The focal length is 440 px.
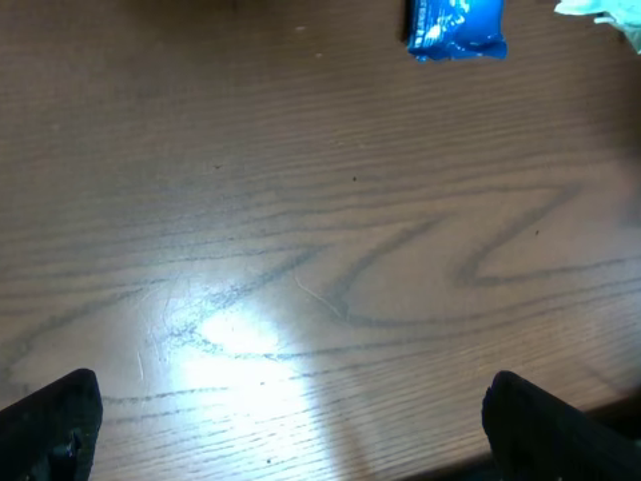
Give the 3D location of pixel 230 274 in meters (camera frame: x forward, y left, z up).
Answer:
(0.267, 0.056, -0.021)

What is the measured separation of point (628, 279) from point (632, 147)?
103mm

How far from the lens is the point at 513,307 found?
1.085 ft

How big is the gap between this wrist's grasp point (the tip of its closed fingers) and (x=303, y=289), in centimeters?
18.8

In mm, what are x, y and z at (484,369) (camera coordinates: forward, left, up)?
(336, -123, -98)

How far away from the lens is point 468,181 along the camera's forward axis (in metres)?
0.297

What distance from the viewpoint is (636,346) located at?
1.220 feet

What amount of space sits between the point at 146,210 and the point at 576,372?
0.351 meters

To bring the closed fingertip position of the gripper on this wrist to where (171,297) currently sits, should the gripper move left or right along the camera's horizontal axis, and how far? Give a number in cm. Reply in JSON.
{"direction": "left", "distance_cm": 8.4}

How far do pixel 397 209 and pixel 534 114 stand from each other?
0.114 m

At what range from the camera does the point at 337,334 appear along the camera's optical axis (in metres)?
0.296

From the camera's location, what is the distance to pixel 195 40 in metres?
0.233

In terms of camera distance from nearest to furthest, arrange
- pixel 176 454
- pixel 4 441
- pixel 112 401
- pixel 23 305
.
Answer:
pixel 4 441 → pixel 23 305 → pixel 112 401 → pixel 176 454

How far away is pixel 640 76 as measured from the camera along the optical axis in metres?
0.316

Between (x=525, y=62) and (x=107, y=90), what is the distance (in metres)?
0.258

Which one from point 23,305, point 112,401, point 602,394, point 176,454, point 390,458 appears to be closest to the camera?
point 23,305

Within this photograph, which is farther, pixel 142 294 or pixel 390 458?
pixel 390 458

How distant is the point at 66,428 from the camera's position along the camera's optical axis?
0.267 ft

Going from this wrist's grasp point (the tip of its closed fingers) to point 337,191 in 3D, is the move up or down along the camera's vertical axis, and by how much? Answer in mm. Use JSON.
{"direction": "up", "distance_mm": 65}

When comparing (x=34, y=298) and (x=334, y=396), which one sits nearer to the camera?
(x=34, y=298)

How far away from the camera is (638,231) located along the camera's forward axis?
0.346m

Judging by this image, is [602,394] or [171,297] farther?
[602,394]

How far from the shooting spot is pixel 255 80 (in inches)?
9.69

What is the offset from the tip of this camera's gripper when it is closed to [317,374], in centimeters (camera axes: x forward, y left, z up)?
(20.4, -0.5, -5.8)

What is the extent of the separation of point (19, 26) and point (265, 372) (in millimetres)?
242

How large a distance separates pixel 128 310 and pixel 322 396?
0.470 feet

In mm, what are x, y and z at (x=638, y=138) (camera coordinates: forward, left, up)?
(327, -229, 74)
